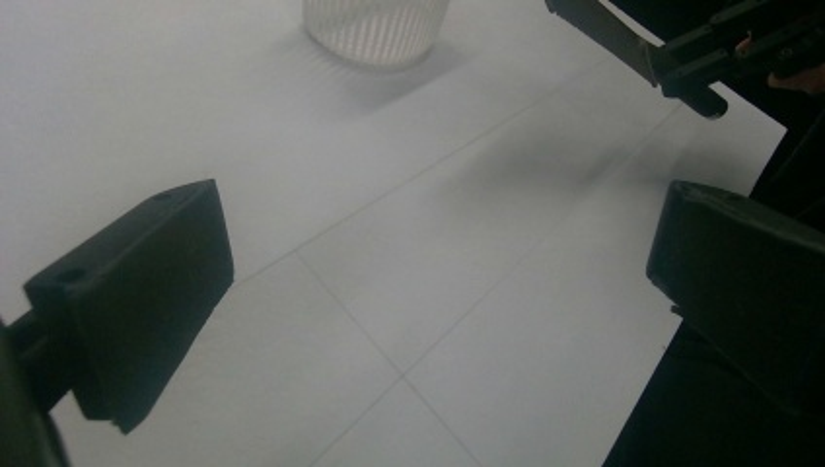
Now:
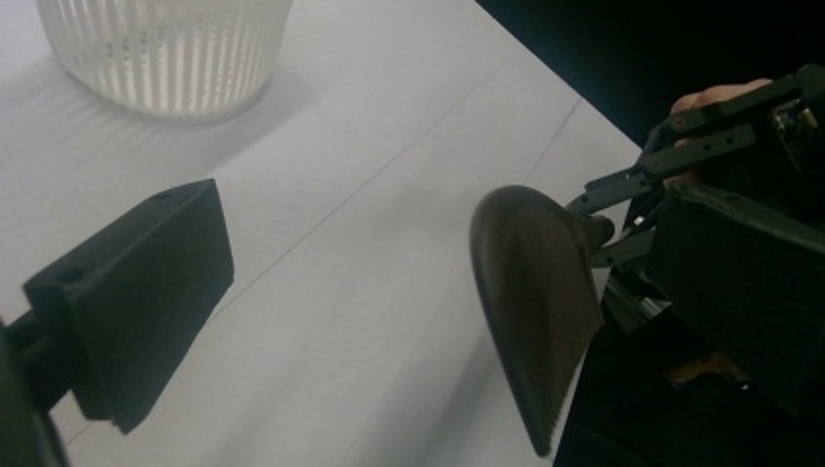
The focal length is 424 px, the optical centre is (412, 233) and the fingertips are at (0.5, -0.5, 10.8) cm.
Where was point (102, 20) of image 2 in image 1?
[336, 1]
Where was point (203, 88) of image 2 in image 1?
[389, 47]
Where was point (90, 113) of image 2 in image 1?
[320, 61]
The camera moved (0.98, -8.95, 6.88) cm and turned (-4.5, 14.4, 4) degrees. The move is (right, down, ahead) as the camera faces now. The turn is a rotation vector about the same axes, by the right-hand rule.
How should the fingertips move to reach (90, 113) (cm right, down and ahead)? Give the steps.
Match in image 1: (320, 61)
Lens distortion: small
Without the rotation = (320, 61) rotated by (4.5, -14.4, -4) degrees = (178, 13)
Shift in y = 13 - 113 = -100 px
Pixels from centre = 13 - 233 = -220 px
Depth = (focal length · move down - pixels from centre · move ahead) / shift = (424 · (-8.95) - (-220) · 6.88) / (-100) = (-3794.8 - (-1513.6)) / (-100) = -2281.2 / (-100) = 22.8 cm
Right of the camera ≈ -17.5 cm
Down from the camera ≈ -6.5 cm
Offset = (right, down, depth) - fingertips = (-17.5, -6.5, 22.8) - (0.5, -0.5, 10.8) = (-18.0, -6.0, 12.0) cm
Between the fingers? no
